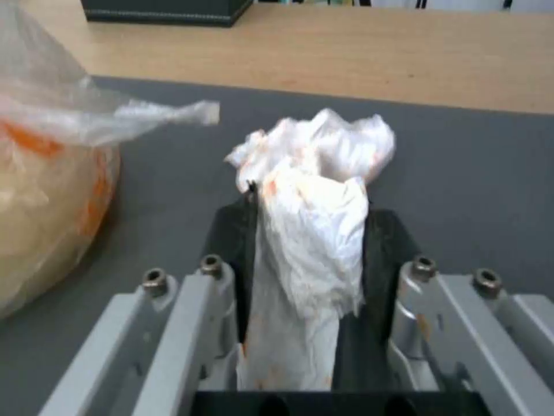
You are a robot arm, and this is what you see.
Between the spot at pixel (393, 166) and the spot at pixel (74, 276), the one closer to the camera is the spot at pixel (74, 276).
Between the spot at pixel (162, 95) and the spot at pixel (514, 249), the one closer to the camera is the spot at pixel (514, 249).
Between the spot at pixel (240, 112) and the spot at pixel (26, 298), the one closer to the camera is the spot at pixel (26, 298).
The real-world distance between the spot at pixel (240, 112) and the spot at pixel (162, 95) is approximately 0.066 meters.
